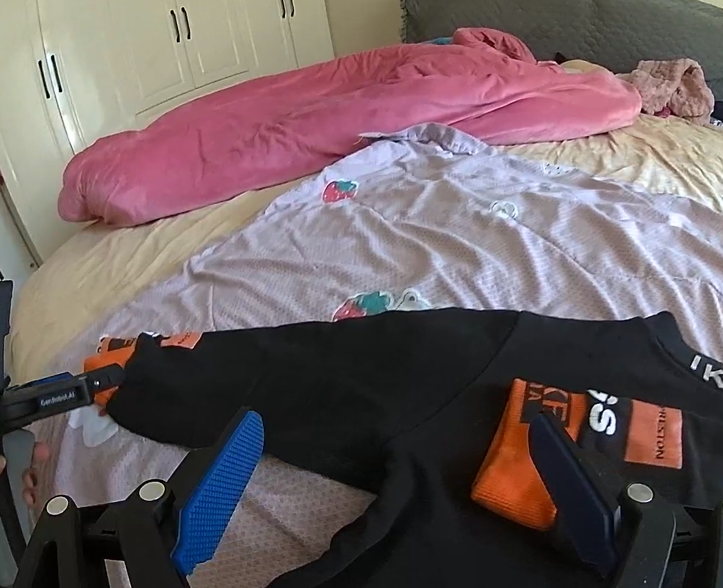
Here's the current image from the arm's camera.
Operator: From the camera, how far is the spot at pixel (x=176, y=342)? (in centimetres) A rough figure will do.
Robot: Roughly 33 centimetres.
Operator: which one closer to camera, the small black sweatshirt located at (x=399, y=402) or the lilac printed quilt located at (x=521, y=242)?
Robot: The small black sweatshirt.
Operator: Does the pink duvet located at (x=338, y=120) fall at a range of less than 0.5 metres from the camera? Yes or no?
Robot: No.
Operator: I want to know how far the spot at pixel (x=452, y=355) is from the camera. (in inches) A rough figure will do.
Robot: Roughly 10 inches.
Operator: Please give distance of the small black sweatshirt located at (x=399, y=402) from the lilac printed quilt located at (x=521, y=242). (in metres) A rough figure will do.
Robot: Roughly 0.21 metres.
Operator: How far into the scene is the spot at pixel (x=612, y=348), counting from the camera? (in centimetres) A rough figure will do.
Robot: Roughly 22 centimetres.
